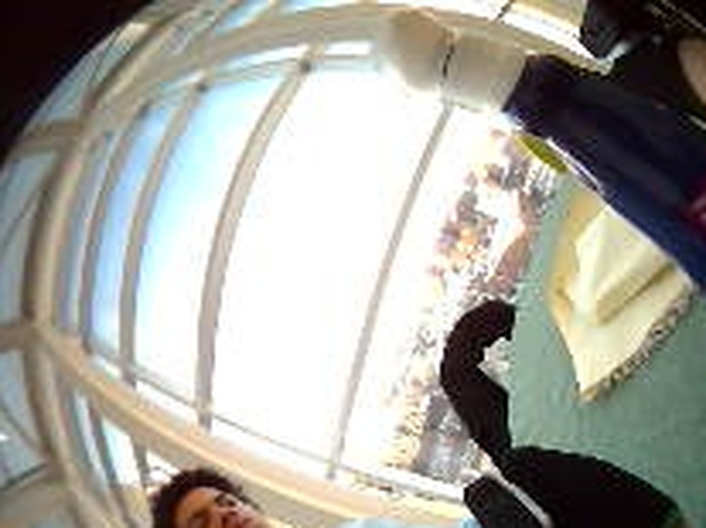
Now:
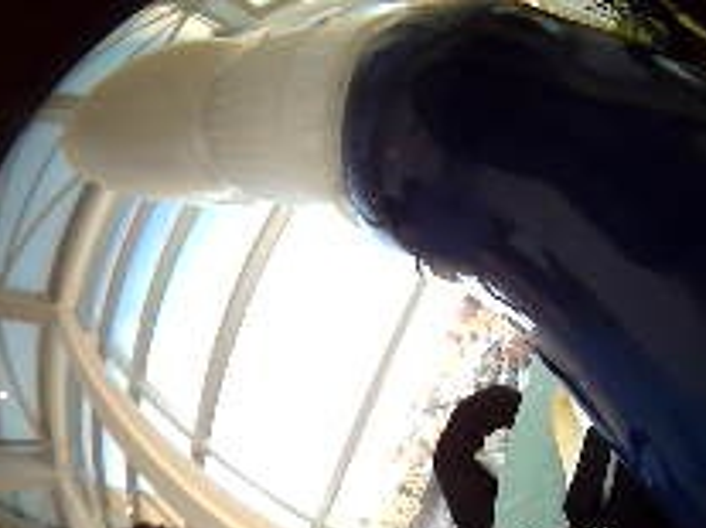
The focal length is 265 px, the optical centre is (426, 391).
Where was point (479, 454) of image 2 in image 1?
[481, 365]
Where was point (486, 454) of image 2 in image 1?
[488, 363]
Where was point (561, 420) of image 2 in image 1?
[558, 309]
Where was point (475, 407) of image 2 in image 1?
[475, 327]
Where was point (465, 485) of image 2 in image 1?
[472, 398]
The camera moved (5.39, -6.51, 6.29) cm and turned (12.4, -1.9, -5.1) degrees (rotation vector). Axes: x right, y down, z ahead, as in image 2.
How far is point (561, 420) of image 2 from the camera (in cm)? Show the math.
In image 1: (558, 309)
Lens distortion: too large to triangulate
Depth ≈ 34.0 cm
